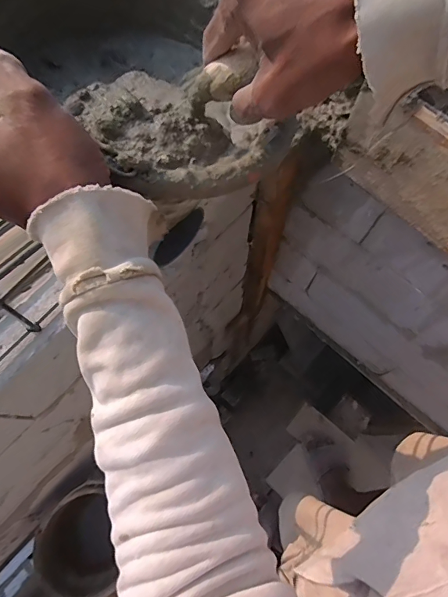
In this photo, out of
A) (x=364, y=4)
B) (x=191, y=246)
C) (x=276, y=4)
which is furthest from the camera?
(x=191, y=246)

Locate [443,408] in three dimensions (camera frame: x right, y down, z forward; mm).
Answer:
(634, 317, 1199)

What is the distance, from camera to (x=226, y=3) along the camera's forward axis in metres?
0.26

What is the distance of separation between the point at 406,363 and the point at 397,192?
657 millimetres

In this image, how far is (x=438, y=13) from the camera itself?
219 mm

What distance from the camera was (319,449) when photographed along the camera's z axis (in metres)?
1.34

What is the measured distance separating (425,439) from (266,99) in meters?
0.78

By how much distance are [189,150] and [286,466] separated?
4.148 feet

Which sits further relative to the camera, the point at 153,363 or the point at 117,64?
the point at 117,64

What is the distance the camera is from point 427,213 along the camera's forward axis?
0.61 metres

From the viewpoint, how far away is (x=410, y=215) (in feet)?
2.10

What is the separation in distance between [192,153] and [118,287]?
14.2cm

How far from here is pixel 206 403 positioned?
0.954ft

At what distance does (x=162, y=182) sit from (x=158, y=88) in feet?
0.37

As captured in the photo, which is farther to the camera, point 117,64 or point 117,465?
point 117,64

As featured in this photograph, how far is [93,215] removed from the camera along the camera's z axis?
24.5cm

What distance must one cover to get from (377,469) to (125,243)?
4.431ft

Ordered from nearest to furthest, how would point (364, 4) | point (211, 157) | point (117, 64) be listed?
point (364, 4) → point (211, 157) → point (117, 64)

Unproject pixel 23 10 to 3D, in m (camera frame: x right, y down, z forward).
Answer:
(-0.167, -0.241, 0.360)

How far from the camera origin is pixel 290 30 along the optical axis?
24.8cm

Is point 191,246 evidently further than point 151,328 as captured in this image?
Yes

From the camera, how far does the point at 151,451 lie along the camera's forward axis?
0.24 meters

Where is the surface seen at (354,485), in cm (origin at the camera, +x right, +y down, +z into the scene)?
(40.5, 58.1, 129.8)
